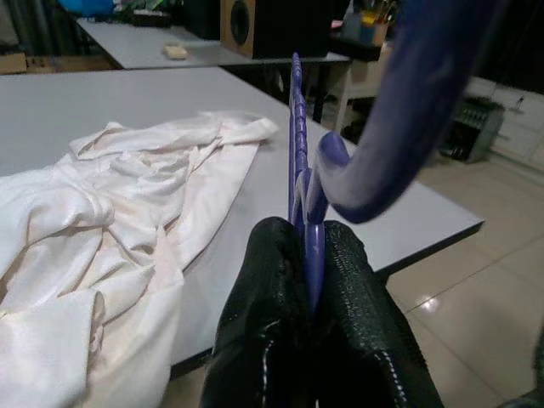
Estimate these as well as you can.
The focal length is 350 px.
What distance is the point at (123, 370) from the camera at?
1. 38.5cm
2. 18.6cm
2. 18.6cm
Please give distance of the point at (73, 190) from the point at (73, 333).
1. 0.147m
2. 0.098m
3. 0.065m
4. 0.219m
2. 0.098m
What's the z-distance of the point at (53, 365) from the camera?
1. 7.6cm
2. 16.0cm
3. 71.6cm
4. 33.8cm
2. 16.0cm
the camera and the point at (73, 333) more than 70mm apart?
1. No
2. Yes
2. Yes
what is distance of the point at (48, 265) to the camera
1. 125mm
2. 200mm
2. 200mm
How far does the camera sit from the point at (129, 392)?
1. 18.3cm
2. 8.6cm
1. 18.3cm
